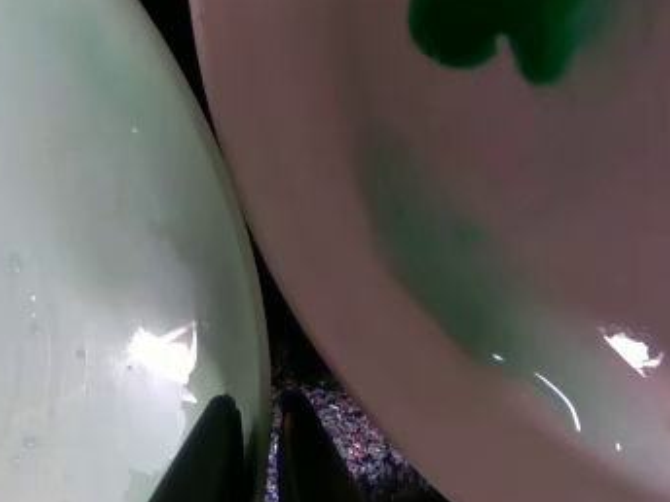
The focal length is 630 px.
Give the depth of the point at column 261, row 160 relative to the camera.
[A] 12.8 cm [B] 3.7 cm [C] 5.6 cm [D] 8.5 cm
D
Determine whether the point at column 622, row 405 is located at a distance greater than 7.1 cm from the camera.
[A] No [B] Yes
B
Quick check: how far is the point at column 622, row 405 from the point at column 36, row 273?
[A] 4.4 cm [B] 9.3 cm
B
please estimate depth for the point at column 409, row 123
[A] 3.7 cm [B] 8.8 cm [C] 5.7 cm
B
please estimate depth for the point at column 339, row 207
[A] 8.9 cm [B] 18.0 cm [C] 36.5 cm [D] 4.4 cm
A
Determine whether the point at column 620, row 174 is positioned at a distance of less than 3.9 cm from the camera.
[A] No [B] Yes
A
